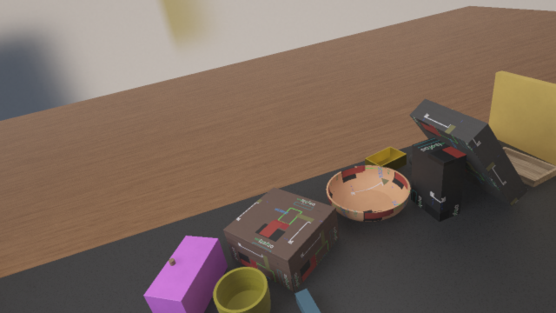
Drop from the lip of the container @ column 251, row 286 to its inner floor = 50 millimetres
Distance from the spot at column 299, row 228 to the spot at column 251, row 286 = 133 millimetres
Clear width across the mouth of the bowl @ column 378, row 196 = 169 millimetres
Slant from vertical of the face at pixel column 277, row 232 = 90°
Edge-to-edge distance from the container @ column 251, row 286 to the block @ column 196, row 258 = 30 millimetres
